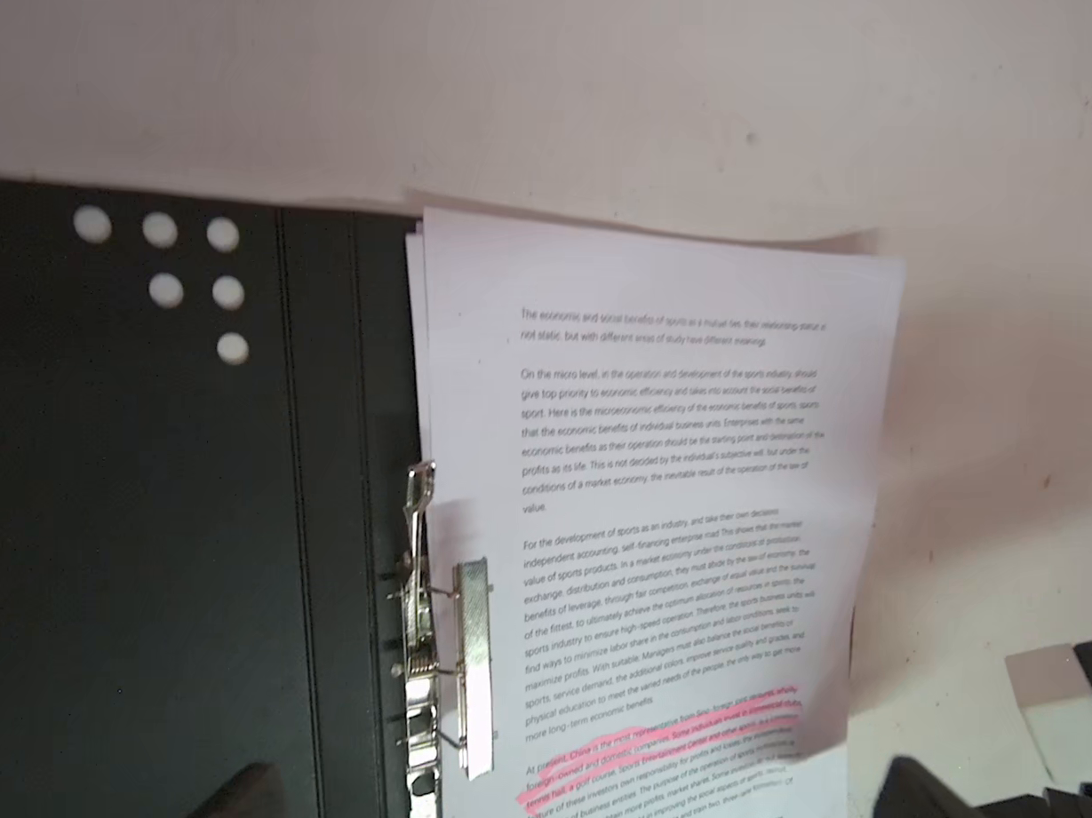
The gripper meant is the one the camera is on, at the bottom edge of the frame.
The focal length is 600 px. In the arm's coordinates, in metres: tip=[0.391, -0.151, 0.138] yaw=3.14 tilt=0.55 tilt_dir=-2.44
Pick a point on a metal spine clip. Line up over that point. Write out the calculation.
Metal spine clip: pixel (473, 585)
Spot straight below the gripper: (412, 586)
Offset right in the image ≈ 0.015 m
Offset up in the image ≈ 0.004 m
Image right, in the arm's axes = (cos(yaw), sin(yaw)) = (cos(3.14), sin(3.14)) = (-1.000, 0.002)
Image up, in the arm's axes = (-sin(yaw), cos(yaw)) = (-0.002, -1.000)
Move = offset right × image right + offset up × image up = 0.015 × (-1.000, 0.002) + 0.004 × (-0.002, -1.000) = (-0.015, -0.004) m
Target = tip + move = (0.391, -0.151) + (-0.015, -0.004) = (0.376, -0.155) m
Distance to move = √((-0.015)² + (-0.004)²) = 0.016 m
Lined up before the move (within 0.02 m)? 0.016 < 0.02, so yes
